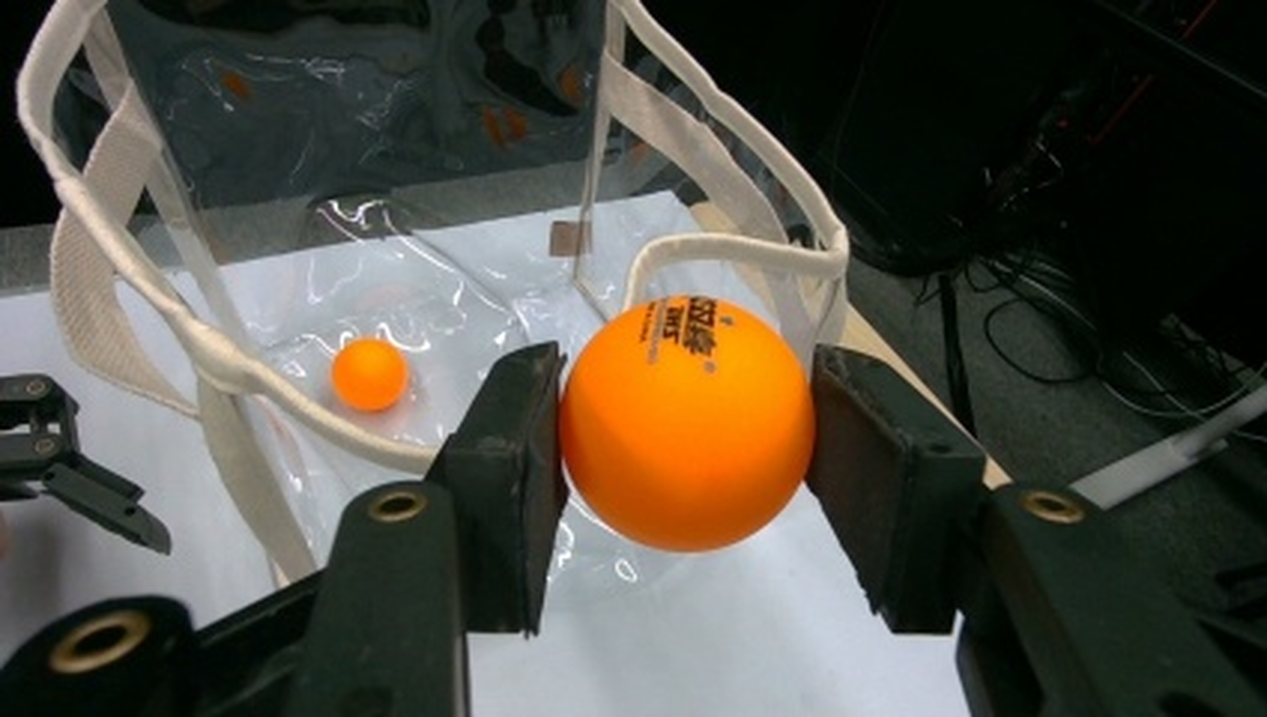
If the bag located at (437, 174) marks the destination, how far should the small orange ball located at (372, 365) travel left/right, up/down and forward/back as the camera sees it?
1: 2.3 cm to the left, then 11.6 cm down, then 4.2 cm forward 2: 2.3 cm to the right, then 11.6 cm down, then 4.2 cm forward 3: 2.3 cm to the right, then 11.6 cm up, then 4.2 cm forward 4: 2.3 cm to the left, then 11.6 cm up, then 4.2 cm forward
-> 3
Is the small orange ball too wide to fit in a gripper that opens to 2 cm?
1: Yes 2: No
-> 1
